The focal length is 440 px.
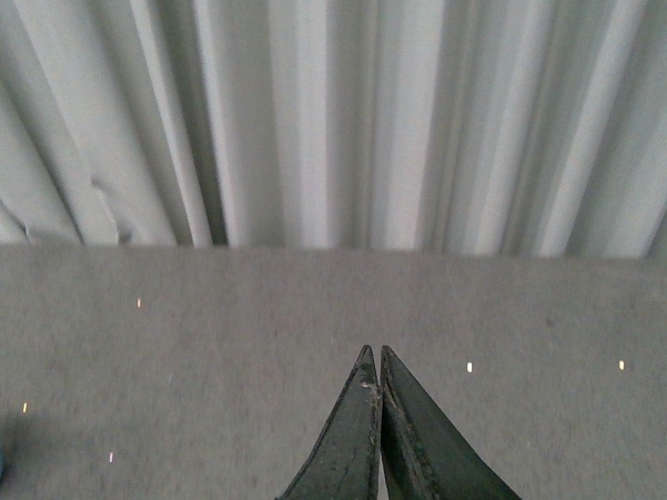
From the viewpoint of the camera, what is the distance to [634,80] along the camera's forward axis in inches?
21.86

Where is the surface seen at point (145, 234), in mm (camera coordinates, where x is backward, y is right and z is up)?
(-682, -291, 24)

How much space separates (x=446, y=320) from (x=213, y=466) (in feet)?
0.989

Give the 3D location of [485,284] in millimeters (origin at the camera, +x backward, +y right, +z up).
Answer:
(-593, 204, -46)

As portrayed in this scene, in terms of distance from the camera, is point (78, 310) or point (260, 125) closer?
point (78, 310)

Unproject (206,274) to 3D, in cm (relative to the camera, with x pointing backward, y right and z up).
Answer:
(-61.4, -17.6, -3.4)

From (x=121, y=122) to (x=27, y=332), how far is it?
0.287 metres

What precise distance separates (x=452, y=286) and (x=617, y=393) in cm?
21.9

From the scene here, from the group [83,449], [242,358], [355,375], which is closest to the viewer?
[355,375]

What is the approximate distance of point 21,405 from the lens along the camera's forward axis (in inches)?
16.66

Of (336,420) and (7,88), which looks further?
(7,88)

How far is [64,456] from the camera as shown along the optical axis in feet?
1.231

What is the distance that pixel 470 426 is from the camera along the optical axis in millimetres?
400

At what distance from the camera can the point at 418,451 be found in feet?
0.221

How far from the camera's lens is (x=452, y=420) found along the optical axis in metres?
0.406

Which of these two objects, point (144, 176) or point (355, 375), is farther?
point (144, 176)

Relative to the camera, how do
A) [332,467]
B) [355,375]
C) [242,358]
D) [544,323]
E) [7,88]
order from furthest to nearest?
[7,88] > [544,323] > [242,358] > [355,375] > [332,467]

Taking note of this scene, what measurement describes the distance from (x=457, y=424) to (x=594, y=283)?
0.325m

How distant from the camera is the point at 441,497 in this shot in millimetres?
60

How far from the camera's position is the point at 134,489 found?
1.148 ft

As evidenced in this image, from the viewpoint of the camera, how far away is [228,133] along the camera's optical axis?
0.588 metres

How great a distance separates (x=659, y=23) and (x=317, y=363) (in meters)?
0.551

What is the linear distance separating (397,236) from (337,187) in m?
0.122
